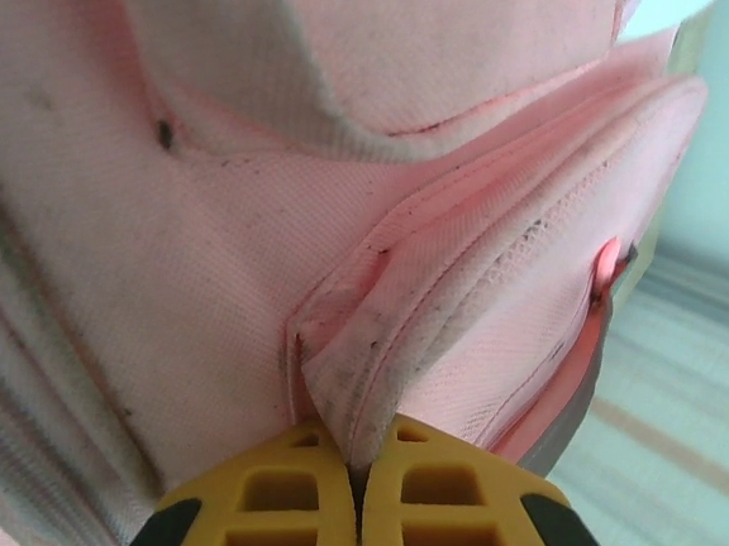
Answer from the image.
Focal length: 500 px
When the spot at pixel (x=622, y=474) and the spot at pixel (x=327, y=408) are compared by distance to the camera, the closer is the spot at pixel (x=327, y=408).
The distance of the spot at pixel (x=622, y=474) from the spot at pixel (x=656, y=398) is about 124 mm.
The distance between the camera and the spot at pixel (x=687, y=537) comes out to 627 mm.
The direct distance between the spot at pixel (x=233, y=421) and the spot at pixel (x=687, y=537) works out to 754 mm.
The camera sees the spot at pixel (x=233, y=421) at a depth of 84 mm.
